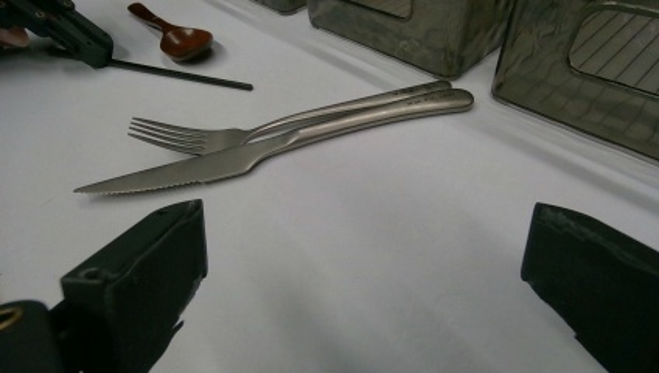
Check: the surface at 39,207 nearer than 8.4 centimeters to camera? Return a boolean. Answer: False
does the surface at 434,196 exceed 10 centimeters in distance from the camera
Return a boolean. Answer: True
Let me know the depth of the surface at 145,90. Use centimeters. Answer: 26.1 centimeters
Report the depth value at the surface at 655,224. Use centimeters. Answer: 13.5 centimeters
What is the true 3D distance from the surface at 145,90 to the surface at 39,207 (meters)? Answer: 0.113 meters
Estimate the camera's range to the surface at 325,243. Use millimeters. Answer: 151 millimeters
